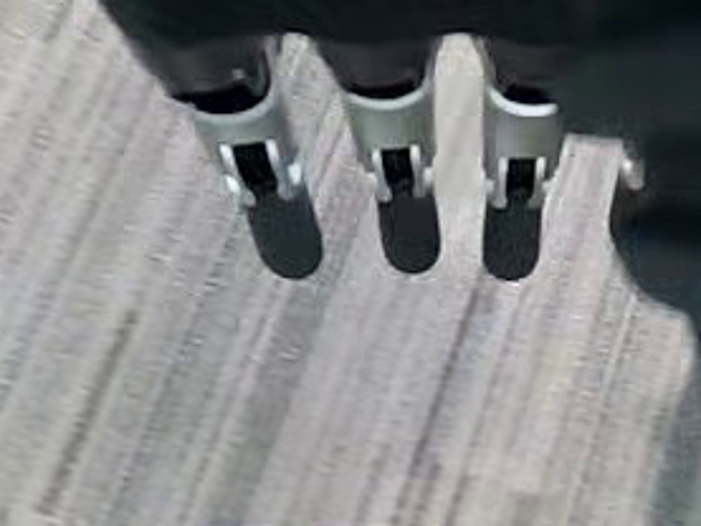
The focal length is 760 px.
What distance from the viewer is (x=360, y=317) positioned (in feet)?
1.87

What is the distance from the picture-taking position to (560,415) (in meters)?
0.55

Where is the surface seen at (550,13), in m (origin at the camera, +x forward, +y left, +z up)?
(0.075, -0.020, 0.024)

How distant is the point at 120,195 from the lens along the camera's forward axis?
0.59 metres

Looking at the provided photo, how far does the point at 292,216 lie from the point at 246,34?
9.0 centimetres

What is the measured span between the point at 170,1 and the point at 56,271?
531 millimetres

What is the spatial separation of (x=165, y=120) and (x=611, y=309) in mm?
364

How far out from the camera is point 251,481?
54.6 centimetres

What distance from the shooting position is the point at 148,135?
60.6 centimetres

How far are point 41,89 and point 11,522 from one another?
0.31m

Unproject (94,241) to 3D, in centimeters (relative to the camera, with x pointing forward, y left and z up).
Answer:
(58.8, 18.1, 1.3)

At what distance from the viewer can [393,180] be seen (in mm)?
184

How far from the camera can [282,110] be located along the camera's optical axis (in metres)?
0.15

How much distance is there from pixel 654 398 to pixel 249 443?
0.30 metres

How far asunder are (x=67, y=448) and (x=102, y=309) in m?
0.10

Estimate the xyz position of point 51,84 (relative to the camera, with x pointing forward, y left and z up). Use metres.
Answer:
(0.616, 0.214, 0.127)

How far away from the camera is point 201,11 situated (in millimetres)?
87

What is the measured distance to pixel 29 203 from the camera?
0.59 meters
